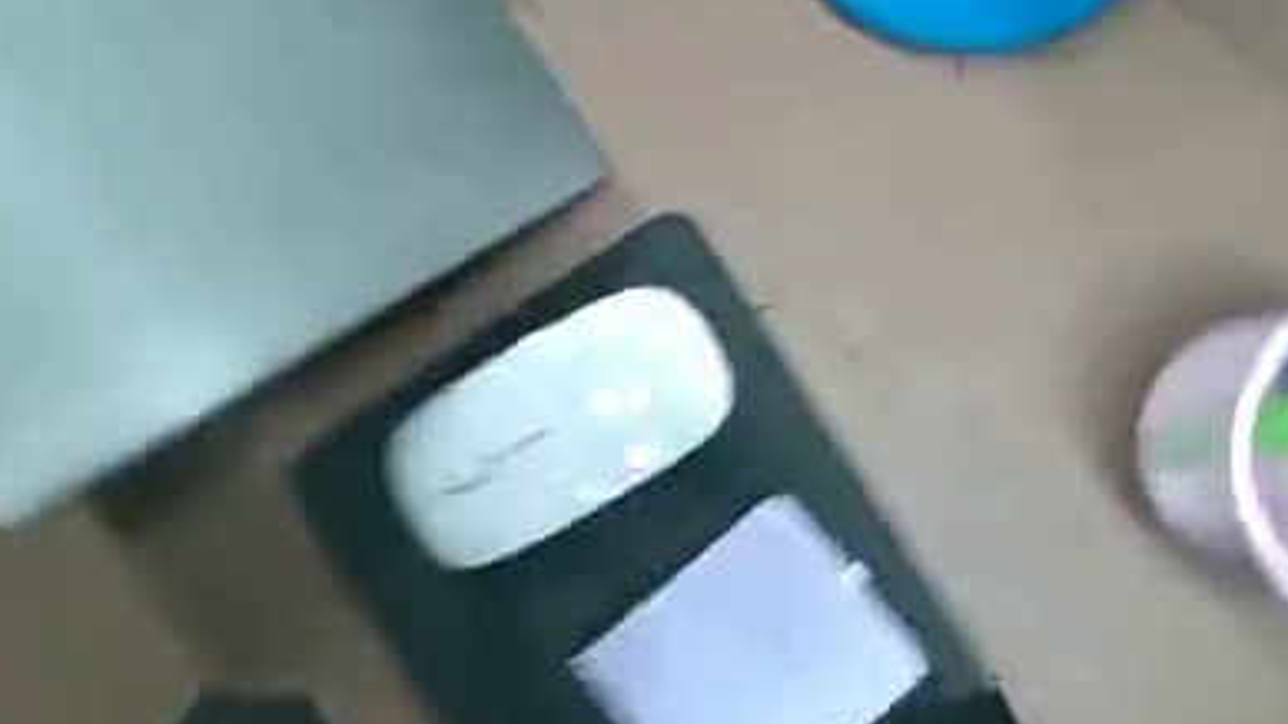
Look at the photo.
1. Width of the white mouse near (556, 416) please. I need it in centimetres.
I'd say 5.6 cm.
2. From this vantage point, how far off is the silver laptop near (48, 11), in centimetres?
I'd say 37.2 cm.
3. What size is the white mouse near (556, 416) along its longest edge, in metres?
It comes to about 0.112 m.
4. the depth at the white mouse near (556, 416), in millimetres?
I'd estimate 393 mm.
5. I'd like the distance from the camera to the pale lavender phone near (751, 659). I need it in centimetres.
That's 40.0 cm.
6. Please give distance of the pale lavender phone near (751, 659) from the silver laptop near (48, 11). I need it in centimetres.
Close to 28.6 cm.
